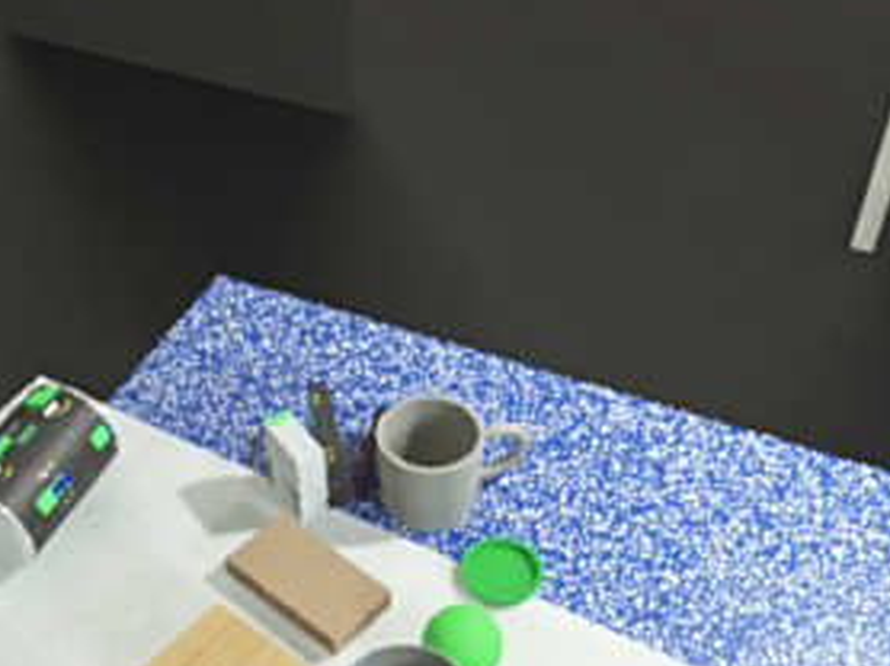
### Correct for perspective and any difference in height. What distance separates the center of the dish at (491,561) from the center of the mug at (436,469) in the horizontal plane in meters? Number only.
0.09

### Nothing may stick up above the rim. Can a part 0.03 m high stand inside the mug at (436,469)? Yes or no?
yes

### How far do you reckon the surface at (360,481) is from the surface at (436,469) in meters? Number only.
0.07

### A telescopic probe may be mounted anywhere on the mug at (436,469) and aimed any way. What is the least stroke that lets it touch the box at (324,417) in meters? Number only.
0.02

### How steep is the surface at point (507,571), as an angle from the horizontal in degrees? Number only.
1

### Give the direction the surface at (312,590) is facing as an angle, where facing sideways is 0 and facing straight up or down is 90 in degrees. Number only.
90

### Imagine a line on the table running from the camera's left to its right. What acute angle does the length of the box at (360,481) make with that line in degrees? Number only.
79

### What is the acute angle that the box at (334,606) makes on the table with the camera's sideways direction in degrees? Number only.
40

